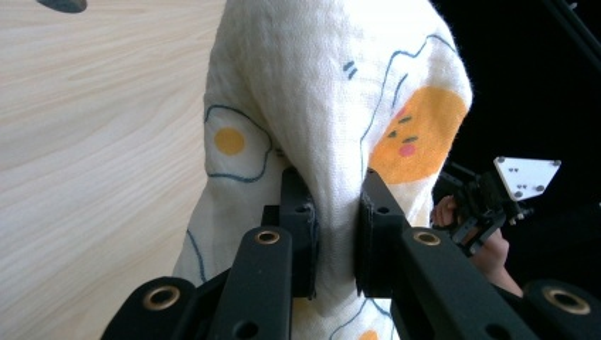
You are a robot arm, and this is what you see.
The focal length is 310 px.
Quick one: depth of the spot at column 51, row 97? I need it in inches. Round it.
10
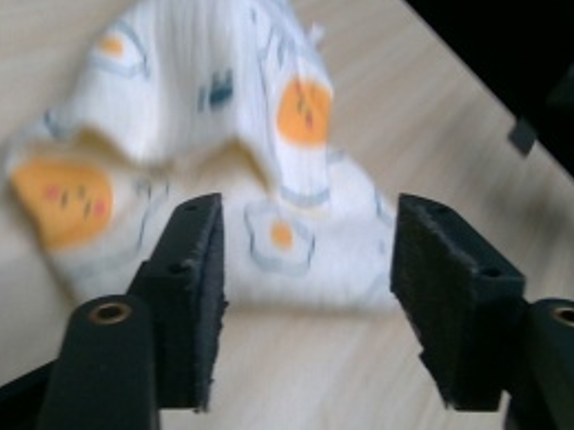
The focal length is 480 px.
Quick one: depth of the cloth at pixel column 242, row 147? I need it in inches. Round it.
7
